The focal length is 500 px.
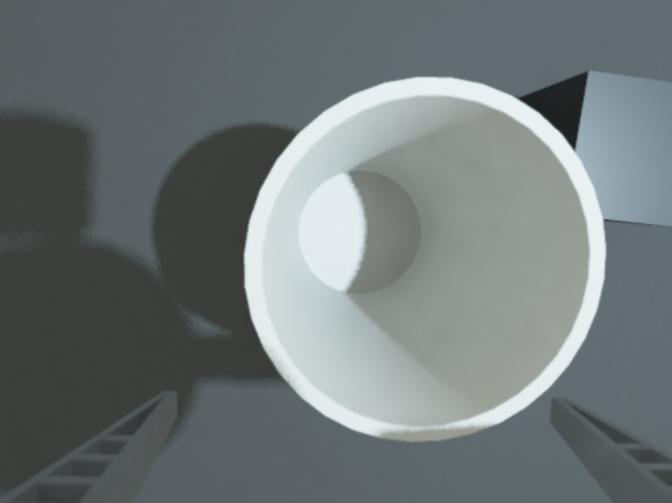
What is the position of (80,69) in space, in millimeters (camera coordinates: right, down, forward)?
(-82, -59, 159)

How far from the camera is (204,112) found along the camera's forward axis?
16.6cm

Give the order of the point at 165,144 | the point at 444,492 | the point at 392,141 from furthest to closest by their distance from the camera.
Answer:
the point at 444,492 → the point at 165,144 → the point at 392,141

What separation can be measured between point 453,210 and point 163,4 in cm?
11.3

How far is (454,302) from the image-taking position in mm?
140

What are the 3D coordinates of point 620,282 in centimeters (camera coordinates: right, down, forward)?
(10.5, 1.1, 19.0)

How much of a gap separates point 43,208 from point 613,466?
171 millimetres

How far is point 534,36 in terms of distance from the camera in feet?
0.577

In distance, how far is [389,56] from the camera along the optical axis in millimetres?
171

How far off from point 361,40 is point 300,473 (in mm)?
155

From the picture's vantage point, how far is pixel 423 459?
0.622 feet

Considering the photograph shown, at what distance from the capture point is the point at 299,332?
111 millimetres

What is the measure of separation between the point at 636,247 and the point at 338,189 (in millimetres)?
113

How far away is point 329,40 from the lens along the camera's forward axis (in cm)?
16.8

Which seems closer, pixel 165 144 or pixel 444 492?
pixel 165 144

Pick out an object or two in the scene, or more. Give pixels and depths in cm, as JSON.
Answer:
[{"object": "cup", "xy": [425, 259], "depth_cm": 16.8}, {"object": "block", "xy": [635, 141], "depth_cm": 14.3}]

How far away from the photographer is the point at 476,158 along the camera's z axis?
118 millimetres

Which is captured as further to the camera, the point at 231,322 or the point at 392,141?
the point at 231,322
